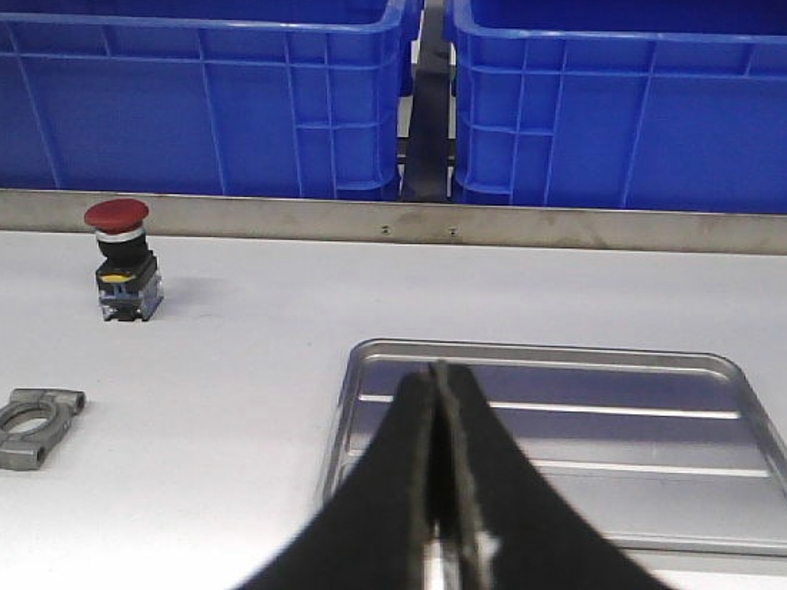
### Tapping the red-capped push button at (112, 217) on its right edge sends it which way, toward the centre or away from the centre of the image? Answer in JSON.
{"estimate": "away from the centre"}

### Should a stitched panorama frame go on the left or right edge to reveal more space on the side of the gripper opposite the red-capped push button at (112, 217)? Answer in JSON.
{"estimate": "right"}

